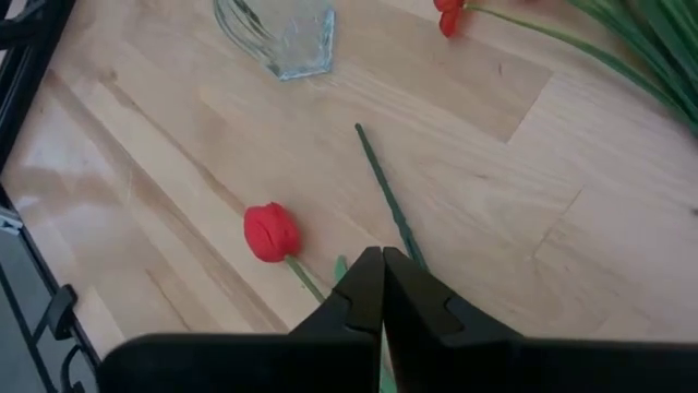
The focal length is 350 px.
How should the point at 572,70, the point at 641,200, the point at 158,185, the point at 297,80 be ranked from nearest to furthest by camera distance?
1. the point at 641,200
2. the point at 572,70
3. the point at 297,80
4. the point at 158,185

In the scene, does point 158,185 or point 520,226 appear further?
point 158,185

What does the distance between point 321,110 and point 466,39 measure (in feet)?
0.363

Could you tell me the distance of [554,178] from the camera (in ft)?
0.631

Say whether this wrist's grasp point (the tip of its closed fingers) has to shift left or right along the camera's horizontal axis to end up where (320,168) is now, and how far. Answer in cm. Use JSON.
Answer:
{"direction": "left", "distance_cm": 3.3}

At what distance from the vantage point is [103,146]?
1.291 feet

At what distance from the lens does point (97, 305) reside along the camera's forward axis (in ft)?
1.203

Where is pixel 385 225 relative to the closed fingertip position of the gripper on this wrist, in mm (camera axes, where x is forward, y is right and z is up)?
(124, 13, 1)

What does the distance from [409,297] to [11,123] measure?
643mm

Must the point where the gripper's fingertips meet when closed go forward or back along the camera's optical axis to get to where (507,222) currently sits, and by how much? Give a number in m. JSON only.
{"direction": "forward", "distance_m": 0.091}

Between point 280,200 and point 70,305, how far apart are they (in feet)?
0.984

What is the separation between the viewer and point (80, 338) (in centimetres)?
37.6

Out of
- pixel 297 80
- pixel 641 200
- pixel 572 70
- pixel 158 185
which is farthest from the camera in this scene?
pixel 158 185

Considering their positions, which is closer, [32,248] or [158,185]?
[158,185]

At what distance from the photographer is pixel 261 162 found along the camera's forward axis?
287 millimetres

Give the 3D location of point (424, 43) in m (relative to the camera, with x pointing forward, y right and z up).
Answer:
(0.235, 0.050, 0.104)

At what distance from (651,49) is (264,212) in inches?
9.25

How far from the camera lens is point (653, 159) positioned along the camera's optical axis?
6.83 inches

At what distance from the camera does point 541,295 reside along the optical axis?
0.189 meters

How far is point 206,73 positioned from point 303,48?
0.110 meters

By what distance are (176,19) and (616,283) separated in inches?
16.83

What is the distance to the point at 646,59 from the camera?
0.564ft

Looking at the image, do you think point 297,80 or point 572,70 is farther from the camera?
point 297,80

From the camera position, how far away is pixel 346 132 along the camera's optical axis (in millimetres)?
255

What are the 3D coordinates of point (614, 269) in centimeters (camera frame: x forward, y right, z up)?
(17.6, 13.3, -3.6)

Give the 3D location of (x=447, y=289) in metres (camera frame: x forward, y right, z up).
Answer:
(0.076, 0.021, -0.020)

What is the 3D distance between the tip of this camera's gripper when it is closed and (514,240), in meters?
0.121
